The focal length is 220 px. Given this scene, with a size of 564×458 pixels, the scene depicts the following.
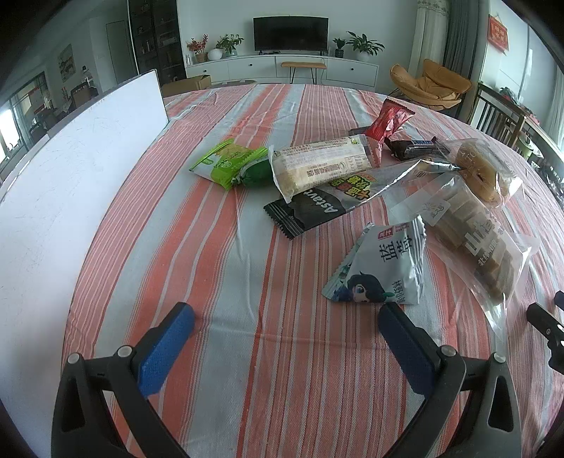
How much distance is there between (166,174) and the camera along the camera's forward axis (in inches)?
7.49

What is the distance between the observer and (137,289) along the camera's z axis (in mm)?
118

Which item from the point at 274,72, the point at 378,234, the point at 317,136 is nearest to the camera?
the point at 378,234

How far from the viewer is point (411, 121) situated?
0.294 metres

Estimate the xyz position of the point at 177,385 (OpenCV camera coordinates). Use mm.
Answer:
(-56, 76, 86)

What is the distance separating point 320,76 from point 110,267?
2.663 meters

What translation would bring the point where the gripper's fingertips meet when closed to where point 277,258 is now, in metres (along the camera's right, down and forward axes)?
(-0.004, -0.025, 0.002)

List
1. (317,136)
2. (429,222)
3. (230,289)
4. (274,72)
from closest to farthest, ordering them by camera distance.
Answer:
(230,289), (429,222), (317,136), (274,72)

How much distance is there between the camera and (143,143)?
8.56 inches

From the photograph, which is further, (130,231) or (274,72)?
(274,72)

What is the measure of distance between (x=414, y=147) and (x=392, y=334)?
8.22 inches

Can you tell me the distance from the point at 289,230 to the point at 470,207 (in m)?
0.155

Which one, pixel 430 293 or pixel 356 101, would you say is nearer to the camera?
pixel 430 293

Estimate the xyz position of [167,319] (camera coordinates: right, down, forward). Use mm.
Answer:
(-55, 36, 87)

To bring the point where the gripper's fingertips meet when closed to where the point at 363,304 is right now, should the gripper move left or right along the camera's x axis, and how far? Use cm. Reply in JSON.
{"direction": "right", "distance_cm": 4.5}

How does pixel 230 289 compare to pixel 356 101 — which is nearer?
pixel 230 289

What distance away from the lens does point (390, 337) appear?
0.090m

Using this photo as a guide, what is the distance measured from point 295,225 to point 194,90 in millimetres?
2630

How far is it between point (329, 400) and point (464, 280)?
12.7cm

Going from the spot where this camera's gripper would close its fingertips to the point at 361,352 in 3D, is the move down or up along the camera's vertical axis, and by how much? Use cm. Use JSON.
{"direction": "down", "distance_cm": 2.3}

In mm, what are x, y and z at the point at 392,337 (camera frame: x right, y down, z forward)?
(52, 46, 88)

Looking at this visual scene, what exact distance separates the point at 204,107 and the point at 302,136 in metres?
0.213

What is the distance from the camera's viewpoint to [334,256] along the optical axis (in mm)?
133

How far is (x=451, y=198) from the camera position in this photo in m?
0.145

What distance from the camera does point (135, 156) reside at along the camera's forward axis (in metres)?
0.206

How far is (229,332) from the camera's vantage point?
4.17 inches

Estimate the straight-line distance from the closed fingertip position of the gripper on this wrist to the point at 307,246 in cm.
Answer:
3.6
